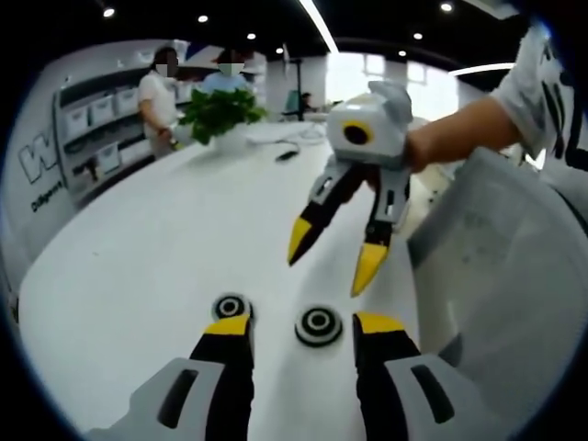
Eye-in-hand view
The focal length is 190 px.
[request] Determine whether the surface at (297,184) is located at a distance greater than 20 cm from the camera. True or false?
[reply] true
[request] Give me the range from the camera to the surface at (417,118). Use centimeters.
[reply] 388.0 cm
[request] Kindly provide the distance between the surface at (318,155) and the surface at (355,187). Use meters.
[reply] 0.486 m
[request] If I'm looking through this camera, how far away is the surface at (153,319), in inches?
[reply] 6.6 in
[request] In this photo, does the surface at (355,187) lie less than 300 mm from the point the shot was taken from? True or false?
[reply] true
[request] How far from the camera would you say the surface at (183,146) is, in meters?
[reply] 1.116 m
